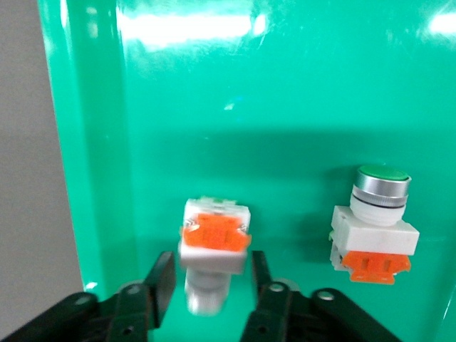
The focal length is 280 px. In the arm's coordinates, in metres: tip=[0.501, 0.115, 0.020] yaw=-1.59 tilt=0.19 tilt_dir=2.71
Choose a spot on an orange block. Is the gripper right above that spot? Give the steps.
Orange block: pixel (372, 267)
Going straight down, the gripper lands at: (212, 278)
Gap right in the picture ≈ 0.090 m
Gap up in the picture ≈ 0.014 m
Picture right, in the arm's axes = (cos(yaw), sin(yaw)) = (cos(-1.59), sin(-1.59)) = (-0.019, -1.000)
Picture up, in the arm's axes = (-sin(yaw), cos(yaw)) = (1.000, -0.019)
Move = gap right · picture right + gap up · picture up = 0.090 · (-0.019, -1.000) + 0.014 · (1.000, -0.019) = (0.012, -0.090) m
Goal = tip + move = (0.501, 0.115) + (0.012, -0.090) = (0.513, 0.025) m
Distance to move = √(0.012² + (-0.090)²) = 0.091 m
Lined up (within 0.02 m)? 0.091 ≥ 0.02, so no
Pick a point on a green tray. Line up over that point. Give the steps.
Green tray: pixel (255, 102)
Going straight down, the gripper lands at: (212, 278)
Gap right in the picture ≈ 0.025 m
Gap up in the picture ≈ 0.101 m
Picture right, in the arm's axes = (cos(yaw), sin(yaw)) = (cos(-1.59), sin(-1.59)) = (-0.019, -1.000)
Picture up, in the arm's axes = (-sin(yaw), cos(yaw)) = (1.000, -0.019)
Move = gap right · picture right + gap up · picture up = 0.025 · (-0.019, -1.000) + 0.101 · (1.000, -0.019) = (0.101, -0.027) m
Goal = tip + move = (0.501, 0.115) + (0.101, -0.027) = (0.602, 0.088) m
Distance to move = √(0.101² + (-0.027)²) = 0.105 m
Lined up to begin with (within 0.02 m)? 0.105 ≥ 0.02, so no
